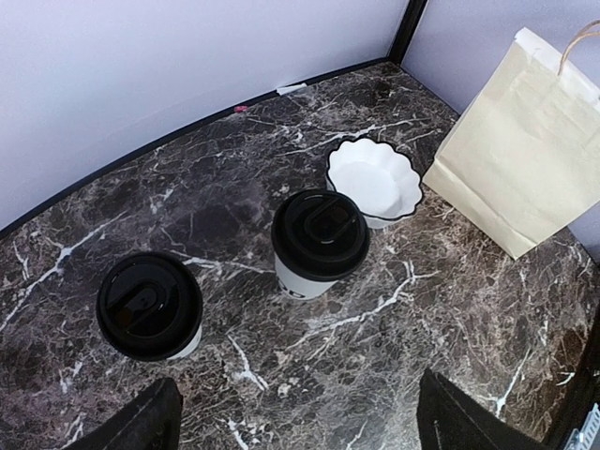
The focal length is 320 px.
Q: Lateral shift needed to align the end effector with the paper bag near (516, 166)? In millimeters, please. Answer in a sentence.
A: The lateral shift required before the jaws line up with the paper bag near (516, 166) is 285 mm right.
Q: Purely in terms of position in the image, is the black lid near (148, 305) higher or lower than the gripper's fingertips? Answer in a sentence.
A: In the image, the black lid near (148, 305) appears higher than the gripper's fingertips.
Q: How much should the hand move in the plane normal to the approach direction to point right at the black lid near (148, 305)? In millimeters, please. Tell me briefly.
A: Move the gripper 110 mm left and 55 mm down.
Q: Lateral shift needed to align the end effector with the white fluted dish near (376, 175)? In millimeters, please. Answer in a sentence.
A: The lateral shift required before the jaws line up with the white fluted dish near (376, 175) is 120 mm right.
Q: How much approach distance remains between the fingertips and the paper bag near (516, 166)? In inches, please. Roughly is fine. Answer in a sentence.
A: The remaining forward travel before the fingers are even with the paper bag near (516, 166) is 11 in.
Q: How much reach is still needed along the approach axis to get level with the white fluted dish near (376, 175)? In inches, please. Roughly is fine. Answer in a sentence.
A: The remaining forward travel before the fingers are even with the white fluted dish near (376, 175) is 15 in.
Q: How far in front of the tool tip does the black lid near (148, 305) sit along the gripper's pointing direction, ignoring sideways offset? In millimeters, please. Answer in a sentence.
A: Along where the gripper points, the separation between its tips and the black lid near (148, 305) is 112 mm.
